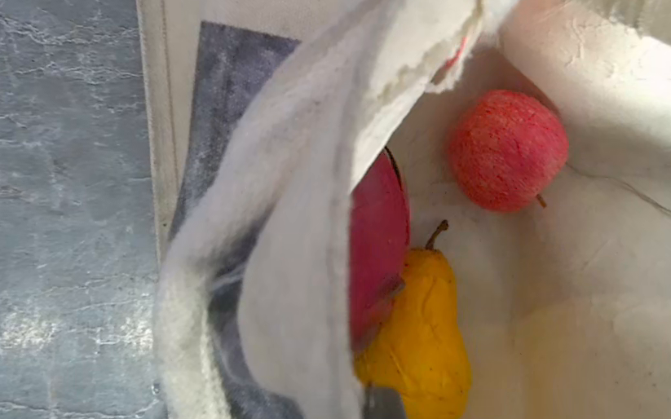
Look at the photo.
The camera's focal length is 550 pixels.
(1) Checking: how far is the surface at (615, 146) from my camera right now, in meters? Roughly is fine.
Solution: 0.29 meters
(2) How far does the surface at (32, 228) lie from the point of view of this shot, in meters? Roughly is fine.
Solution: 0.28 meters
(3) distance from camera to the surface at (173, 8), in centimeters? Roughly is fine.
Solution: 27 centimeters
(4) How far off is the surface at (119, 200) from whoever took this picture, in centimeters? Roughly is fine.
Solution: 29 centimeters
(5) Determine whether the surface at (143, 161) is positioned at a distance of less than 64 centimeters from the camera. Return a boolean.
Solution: True
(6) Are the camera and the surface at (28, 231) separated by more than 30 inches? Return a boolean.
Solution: False
